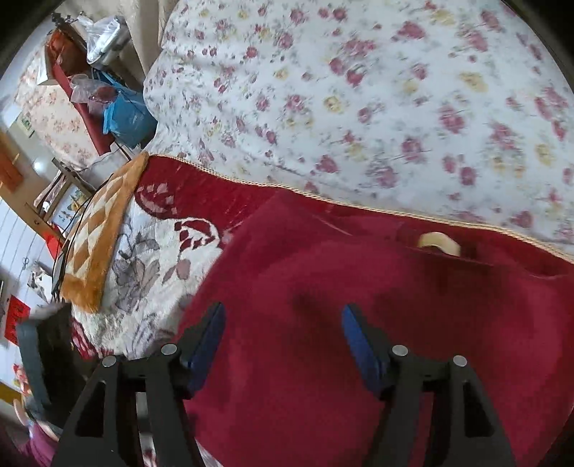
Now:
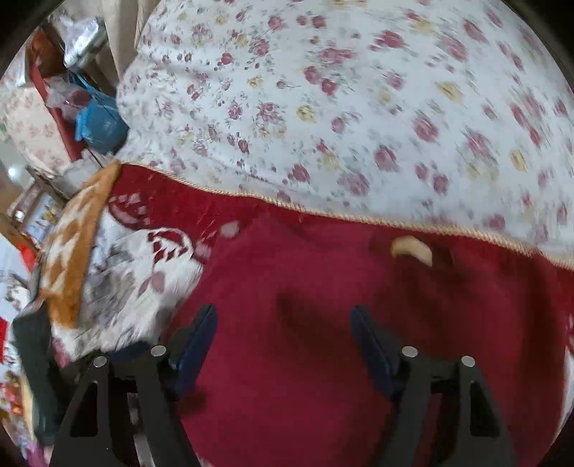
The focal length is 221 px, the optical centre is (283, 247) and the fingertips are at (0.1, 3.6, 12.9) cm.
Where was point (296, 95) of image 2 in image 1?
[322, 86]
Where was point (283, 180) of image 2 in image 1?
[311, 172]
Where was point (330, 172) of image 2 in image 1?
[358, 164]
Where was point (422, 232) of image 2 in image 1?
[450, 226]
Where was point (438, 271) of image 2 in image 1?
[463, 265]
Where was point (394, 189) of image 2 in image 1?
[422, 181]
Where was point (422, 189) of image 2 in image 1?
[449, 182]
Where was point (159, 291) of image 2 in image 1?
[184, 278]
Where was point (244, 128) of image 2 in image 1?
[272, 119]
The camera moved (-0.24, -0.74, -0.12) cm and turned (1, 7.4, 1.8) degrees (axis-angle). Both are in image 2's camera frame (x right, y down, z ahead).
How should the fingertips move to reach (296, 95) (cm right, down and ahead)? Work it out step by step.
Same point in image 1: (322, 86)
Lens distortion: too large to triangulate
Estimated depth ~ 22.5 cm
Right of the camera ~ 1.7 cm
Down from the camera ~ -18.7 cm
From the fingertips = (right, down, depth) - fingertips = (1.7, -18.7, 22.5) - (0.1, 3.6, 12.9) = (1.6, -22.3, 9.6) cm
Would closing now pinch that exact spot? no
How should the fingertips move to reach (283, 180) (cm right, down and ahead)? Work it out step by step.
Same point in image 1: (311, 172)
Lens distortion: small
With the camera's turn undone = (311, 172) rotated by (-1, -7.4, -1.8) degrees = (280, 176)
Disparity in y = 176 - 180 = -4 px, too small to triangulate
Estimated depth ~ 29.5 cm
Right of the camera ~ 0.1 cm
Down from the camera ~ -9.1 cm
From the fingertips = (right, down, depth) - fingertips = (0.1, -9.1, 29.5) - (0.1, 3.6, 12.9) = (0.0, -12.7, 16.6) cm
Would closing now pinch that exact spot? no
